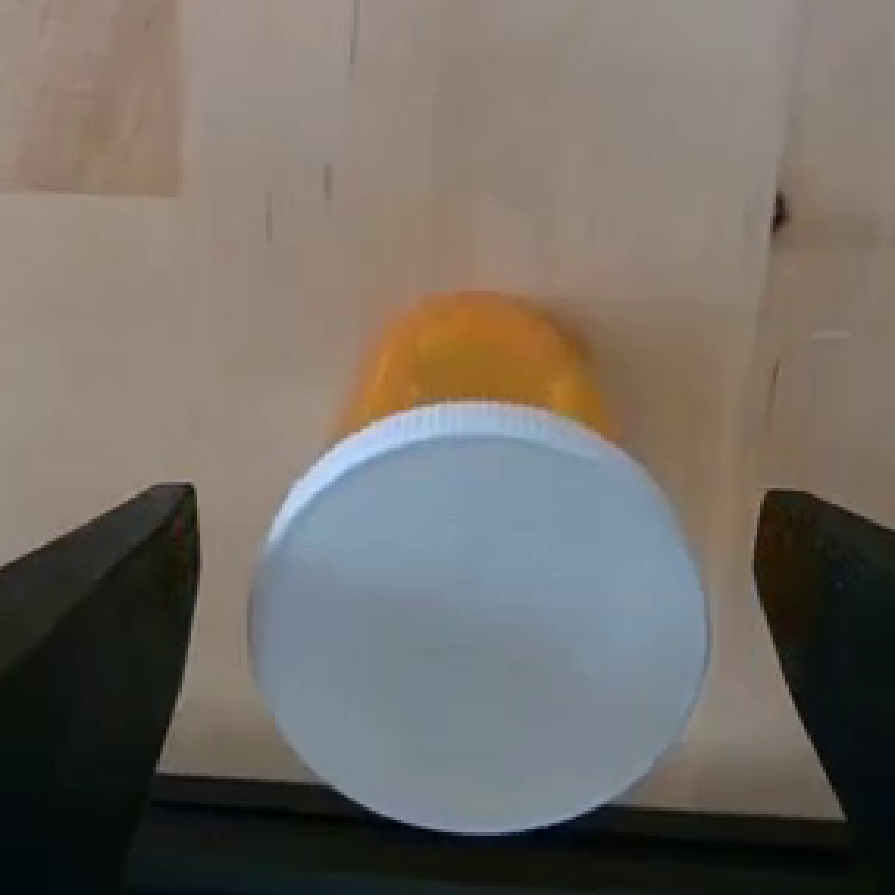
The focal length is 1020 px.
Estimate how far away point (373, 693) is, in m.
0.093
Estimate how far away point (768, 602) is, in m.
0.105
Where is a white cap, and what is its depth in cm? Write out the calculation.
Pixel: (480, 599)
Opposite edges: (251, 618), (705, 618)
Size in pixels = 705 - 251 = 454 px
Physical size ≈ 4.1 cm
Depth = focal length · physical size / size in pixels = 1020 · 4.1 / 454 = 9.2 cm
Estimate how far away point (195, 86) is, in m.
0.146
